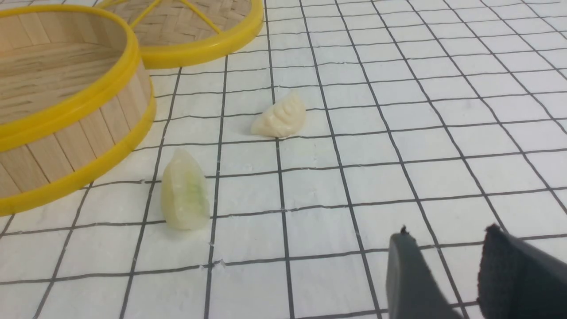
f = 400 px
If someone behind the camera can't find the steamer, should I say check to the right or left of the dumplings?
left
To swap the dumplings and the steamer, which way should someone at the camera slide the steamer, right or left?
right
